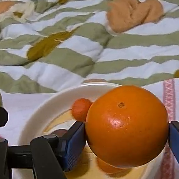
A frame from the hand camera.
### How much distance separates the camera from the surface at (49, 170)? Give it in inches.
3.0

### How far off is the big orange near (126, 125) from whoever took this picture? Give it in inches.
4.8

### How far are the surface at (37, 71) and the big orange near (126, 125) from each other? Give it in inches.
24.3

### Which is farther away in this picture, the surface at (167, 133) or the surface at (157, 7)?
surface at (157, 7)

### Of the two, the surface at (37, 71) and the surface at (133, 80), which one is farther back?
surface at (37, 71)

### Work out how far the surface at (50, 48) is from the camera's viewpoint. Give it in inches.
31.7

